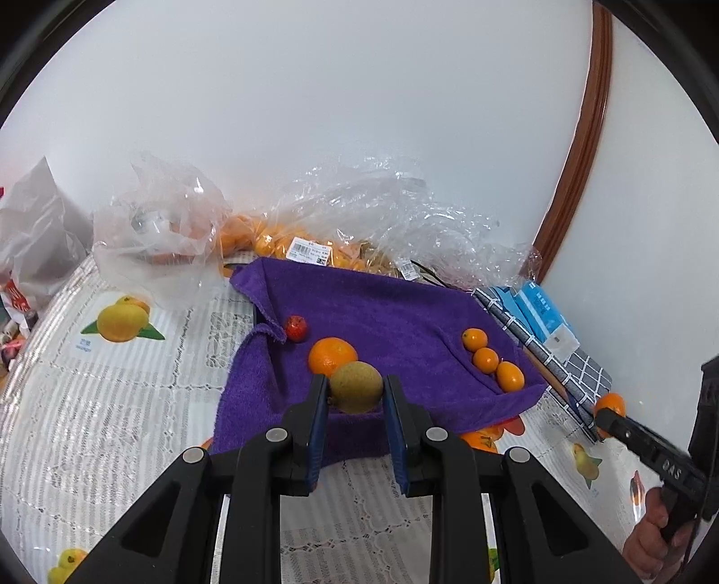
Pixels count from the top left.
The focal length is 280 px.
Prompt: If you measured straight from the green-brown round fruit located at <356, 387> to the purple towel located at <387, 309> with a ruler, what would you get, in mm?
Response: Approx. 255 millimeters

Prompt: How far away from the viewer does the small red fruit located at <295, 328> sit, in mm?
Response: Approx. 244 millimeters

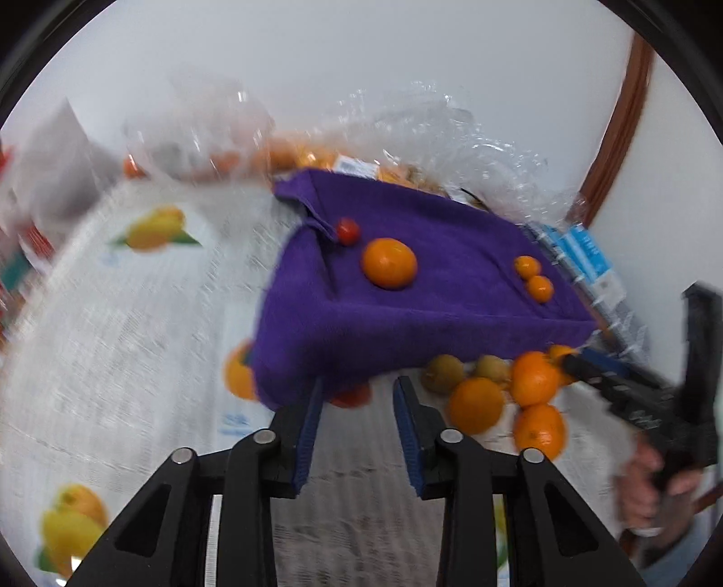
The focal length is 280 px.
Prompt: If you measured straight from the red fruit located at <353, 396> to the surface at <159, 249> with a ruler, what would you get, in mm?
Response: Approx. 183 millimeters

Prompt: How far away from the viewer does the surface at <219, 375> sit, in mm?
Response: Approx. 130 millimeters

